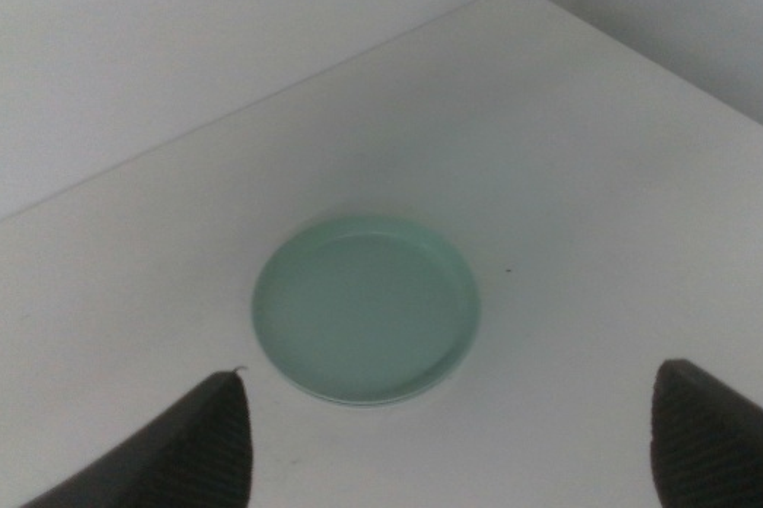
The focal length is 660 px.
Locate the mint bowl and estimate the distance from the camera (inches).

<366, 311>, 21.8 in

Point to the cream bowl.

no cream bowl in view

